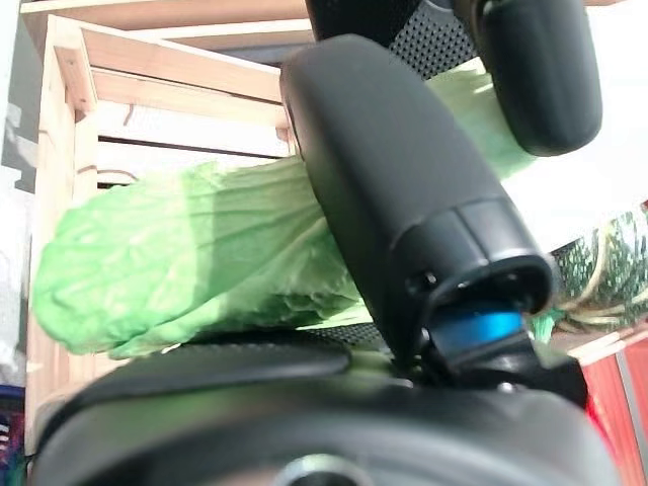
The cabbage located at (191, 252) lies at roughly 8.9 centimetres from the camera.
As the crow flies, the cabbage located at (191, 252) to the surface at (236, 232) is 1.4 centimetres.
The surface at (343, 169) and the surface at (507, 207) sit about 3.2 centimetres from each other.
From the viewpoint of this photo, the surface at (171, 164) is 48.1 centimetres away.
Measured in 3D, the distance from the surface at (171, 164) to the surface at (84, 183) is 11.8 centimetres.
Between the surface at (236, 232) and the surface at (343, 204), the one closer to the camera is the surface at (343, 204).
